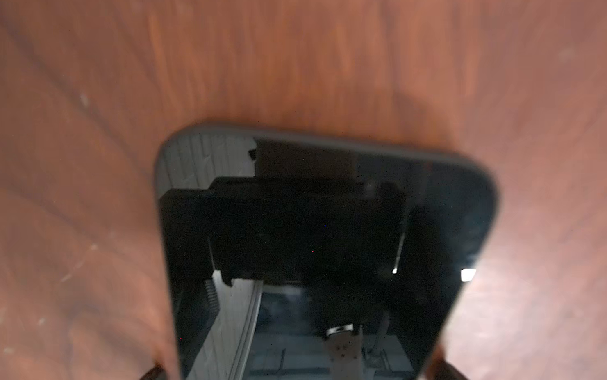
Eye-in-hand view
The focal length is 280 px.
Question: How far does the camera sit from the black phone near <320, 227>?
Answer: I'd say 7.0 cm.

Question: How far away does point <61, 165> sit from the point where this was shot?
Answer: Maybe 6.6 cm.

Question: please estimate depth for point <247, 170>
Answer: Roughly 6.5 cm from the viewpoint.

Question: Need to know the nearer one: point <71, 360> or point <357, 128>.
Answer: It's point <357, 128>.

